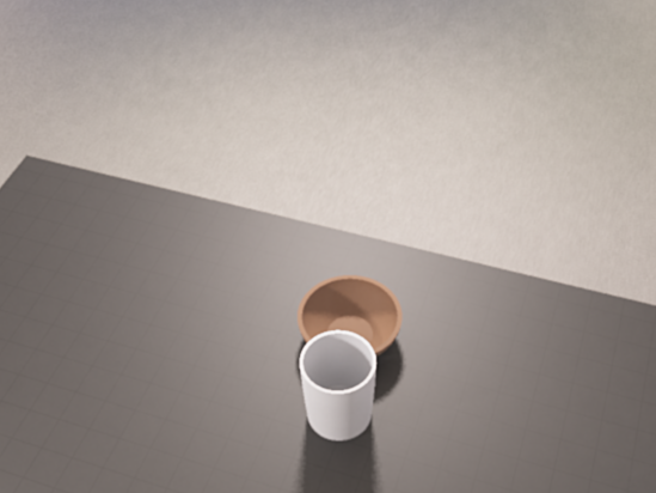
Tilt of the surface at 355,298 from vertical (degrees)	45 degrees
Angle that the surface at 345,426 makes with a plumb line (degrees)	3 degrees
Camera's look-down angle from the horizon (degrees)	48 degrees
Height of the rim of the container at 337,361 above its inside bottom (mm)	90 mm
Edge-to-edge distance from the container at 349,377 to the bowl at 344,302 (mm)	7 mm
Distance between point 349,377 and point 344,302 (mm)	105 mm
